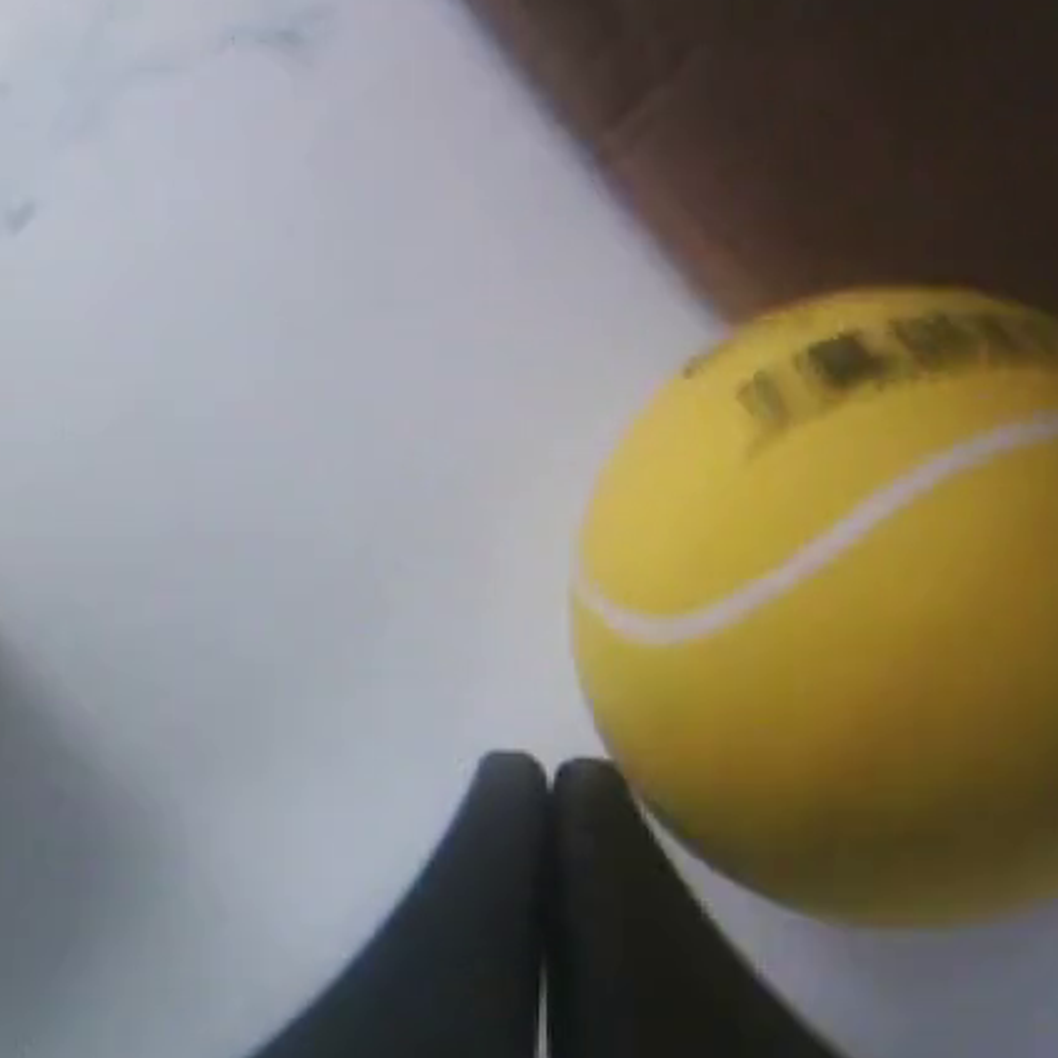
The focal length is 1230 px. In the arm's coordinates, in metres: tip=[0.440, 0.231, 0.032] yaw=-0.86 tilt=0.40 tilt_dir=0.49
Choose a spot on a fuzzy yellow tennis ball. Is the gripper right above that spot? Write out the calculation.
Fuzzy yellow tennis ball: at (904, 605)
Where the gripper would land: (521, 802)
Error right in the image ≈ 0.022 m
Error up in the image ≈ 0.026 m
Image right, in the arm's axes = (cos(yaw), sin(yaw)) = (cos(-0.86), sin(-0.86)) = (0.652, -0.758)
Image up, in the arm's axes = (-sin(yaw), cos(yaw)) = (0.758, 0.652)
Move = error right × image right + error up × image up = 0.022 × (0.652, -0.758) + 0.026 × (0.758, 0.652) = (0.034, 0.000) m
Target = tip + move = (0.440, 0.231) + (0.034, 0.000) = (0.474, 0.231) m
Distance to move = √(0.034² + 0.000²) = 0.034 m
Lined up (within 0.02 m)? 0.034 ≥ 0.02, so no
